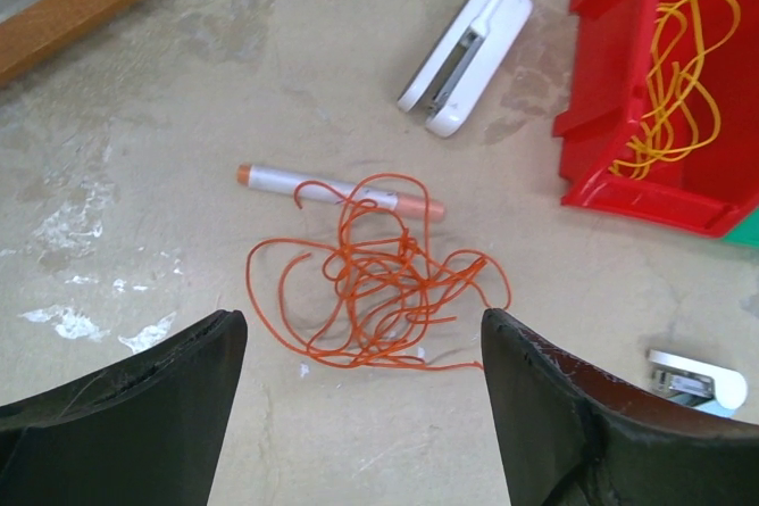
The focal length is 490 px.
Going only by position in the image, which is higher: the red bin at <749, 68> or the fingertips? The red bin at <749, 68>.
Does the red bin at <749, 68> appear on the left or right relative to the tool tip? Right.
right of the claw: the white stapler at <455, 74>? Yes.
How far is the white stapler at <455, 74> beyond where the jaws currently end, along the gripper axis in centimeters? 18.7 centimeters.
